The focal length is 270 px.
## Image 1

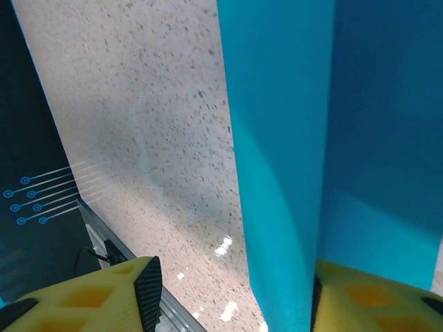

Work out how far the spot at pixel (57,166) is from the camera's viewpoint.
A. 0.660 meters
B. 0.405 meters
A
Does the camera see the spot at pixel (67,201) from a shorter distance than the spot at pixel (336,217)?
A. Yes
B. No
B
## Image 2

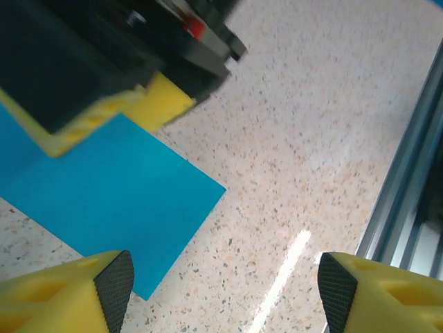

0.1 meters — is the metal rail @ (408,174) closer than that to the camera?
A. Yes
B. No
B
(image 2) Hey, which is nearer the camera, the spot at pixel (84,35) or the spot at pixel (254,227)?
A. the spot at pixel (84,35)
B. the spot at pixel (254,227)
A
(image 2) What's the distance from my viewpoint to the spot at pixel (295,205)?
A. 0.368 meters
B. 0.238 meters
B
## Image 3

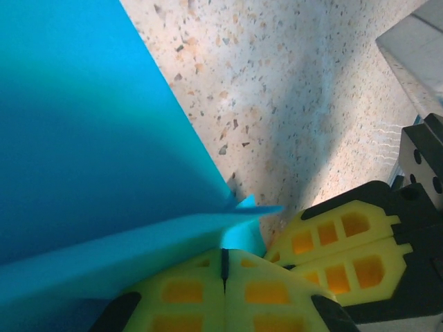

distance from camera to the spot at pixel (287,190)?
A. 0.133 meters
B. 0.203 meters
A
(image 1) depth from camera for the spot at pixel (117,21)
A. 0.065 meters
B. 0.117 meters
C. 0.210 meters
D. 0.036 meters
C
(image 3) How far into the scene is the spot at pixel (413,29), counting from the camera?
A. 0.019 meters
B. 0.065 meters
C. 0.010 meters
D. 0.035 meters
B
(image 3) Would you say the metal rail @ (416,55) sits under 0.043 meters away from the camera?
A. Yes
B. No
B
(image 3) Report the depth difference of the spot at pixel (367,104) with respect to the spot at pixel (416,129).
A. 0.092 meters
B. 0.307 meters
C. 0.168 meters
A
